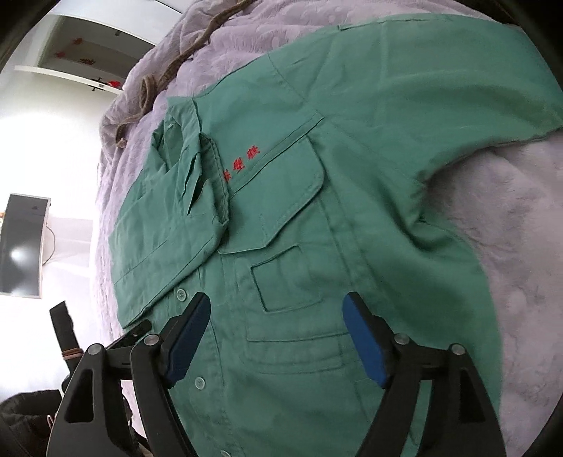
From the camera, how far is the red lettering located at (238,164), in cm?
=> roughly 19.8 cm
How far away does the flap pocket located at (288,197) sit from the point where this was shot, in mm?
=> roughly 159 mm
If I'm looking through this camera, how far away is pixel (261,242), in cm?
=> roughly 17.3 cm
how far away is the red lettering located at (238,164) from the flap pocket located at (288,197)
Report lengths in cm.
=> roughly 7.3 cm
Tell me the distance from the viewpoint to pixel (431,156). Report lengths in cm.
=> roughly 10.7 cm
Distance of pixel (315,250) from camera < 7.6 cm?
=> no
